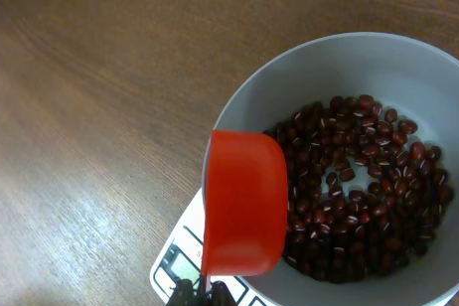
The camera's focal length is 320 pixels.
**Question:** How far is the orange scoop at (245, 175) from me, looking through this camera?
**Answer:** ~10.9cm

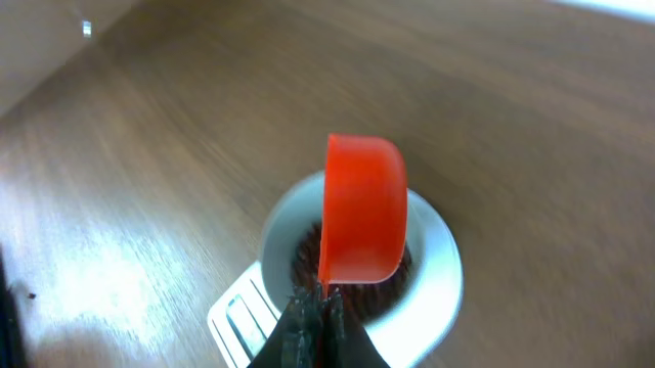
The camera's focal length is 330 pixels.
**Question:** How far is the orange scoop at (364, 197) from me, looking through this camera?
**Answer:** ~10.8cm

